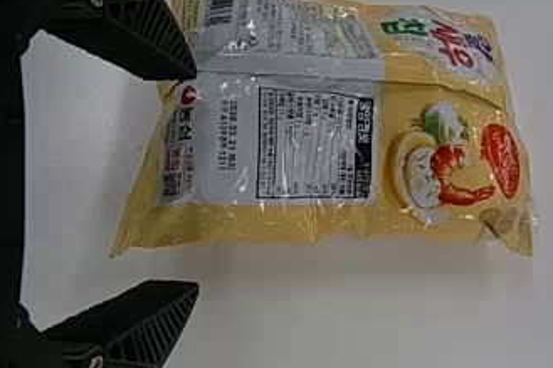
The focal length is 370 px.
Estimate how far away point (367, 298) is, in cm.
21.9
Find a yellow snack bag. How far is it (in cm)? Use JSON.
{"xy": [338, 131], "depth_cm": 19.5}
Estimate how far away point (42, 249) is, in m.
0.185
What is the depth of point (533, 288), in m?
0.252
